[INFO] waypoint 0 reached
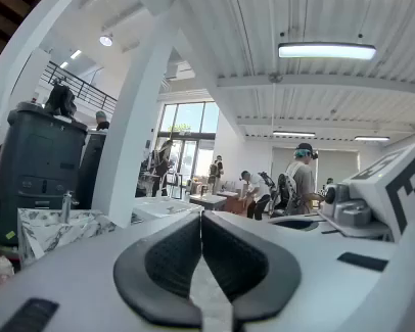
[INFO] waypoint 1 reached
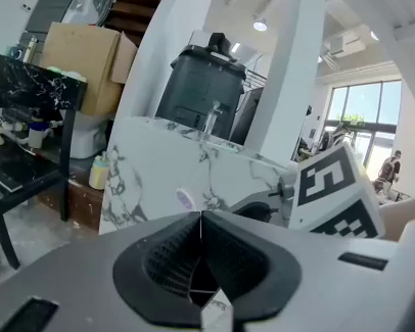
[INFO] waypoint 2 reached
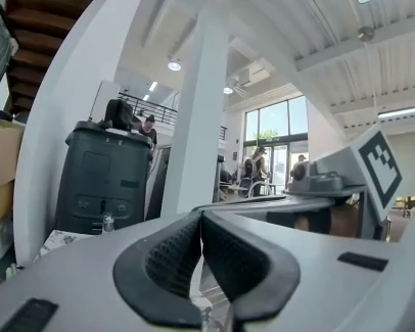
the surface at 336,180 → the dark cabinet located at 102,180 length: 1.0 m
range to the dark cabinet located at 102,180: 0.8 m
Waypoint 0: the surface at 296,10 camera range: 1.0 m
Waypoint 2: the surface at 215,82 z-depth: 0.9 m
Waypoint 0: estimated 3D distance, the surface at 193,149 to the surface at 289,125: 3.5 m
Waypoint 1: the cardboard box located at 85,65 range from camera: 0.5 m
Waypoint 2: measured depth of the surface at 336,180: 0.1 m
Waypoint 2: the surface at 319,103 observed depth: 2.4 m
